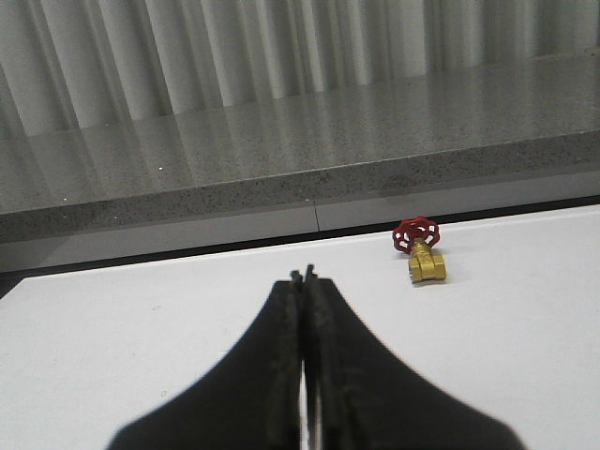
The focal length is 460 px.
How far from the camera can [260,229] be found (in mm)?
614

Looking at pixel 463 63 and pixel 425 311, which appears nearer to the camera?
pixel 425 311

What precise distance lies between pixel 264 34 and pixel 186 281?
0.653 meters

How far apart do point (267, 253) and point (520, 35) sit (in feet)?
2.597

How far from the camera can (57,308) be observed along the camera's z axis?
55.6cm

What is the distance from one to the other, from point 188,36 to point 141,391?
872 mm

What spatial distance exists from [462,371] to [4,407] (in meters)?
0.391

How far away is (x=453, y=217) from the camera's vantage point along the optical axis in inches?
23.34

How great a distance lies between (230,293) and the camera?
1.700 ft

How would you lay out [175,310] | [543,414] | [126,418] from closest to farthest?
[543,414] < [126,418] < [175,310]

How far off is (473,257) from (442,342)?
146 mm

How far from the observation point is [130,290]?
0.567m

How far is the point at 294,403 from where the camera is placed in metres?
0.073

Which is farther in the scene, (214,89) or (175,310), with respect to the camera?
(214,89)

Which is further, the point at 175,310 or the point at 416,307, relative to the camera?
the point at 175,310

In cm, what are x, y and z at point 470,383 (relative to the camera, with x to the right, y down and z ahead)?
(12.6, 13.3, 34.3)

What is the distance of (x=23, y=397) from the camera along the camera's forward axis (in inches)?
16.28

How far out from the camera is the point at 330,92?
3.589 ft

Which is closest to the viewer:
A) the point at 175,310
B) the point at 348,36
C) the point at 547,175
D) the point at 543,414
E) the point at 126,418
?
the point at 543,414

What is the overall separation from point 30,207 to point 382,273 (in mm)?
467

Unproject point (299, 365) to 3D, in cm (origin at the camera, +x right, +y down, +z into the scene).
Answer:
(0.0, 3.0, 8.5)

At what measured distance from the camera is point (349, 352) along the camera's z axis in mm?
82

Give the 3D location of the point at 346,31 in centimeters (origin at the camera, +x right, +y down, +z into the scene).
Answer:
(10.2, -38.5, 103.0)
